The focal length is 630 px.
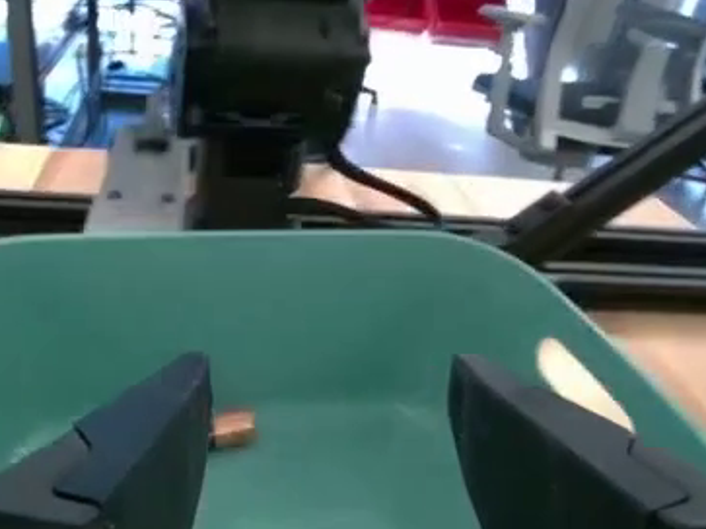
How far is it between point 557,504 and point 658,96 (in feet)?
6.44

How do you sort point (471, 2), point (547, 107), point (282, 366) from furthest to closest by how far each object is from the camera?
point (471, 2) > point (547, 107) > point (282, 366)

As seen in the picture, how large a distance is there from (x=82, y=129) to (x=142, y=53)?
0.90 m

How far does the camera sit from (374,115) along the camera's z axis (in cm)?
323.3

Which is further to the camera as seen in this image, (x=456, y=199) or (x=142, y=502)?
(x=456, y=199)

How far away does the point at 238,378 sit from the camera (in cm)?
24.6

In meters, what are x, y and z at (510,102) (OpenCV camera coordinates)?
(0.434, -0.456, 1.839)

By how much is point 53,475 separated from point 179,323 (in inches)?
6.67

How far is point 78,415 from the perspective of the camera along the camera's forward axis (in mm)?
223

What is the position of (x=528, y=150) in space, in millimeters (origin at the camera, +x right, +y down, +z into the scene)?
(447, -296, 1709)

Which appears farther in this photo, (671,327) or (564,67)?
(564,67)

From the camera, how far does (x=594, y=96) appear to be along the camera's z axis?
1.81m

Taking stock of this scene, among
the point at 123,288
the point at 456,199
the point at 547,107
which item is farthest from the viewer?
the point at 547,107

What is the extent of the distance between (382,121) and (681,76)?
4.865 ft

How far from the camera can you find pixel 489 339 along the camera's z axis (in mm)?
248

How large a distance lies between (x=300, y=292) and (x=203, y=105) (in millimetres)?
93

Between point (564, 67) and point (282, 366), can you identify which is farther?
point (564, 67)

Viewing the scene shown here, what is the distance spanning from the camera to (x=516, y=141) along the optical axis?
1739 millimetres

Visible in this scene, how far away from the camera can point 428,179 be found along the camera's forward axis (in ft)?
1.70

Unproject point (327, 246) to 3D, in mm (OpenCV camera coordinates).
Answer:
(-10, -7, 235)

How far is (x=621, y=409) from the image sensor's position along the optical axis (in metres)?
0.20

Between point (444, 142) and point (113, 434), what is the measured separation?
304.6 cm

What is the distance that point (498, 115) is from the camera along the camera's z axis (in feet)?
5.87
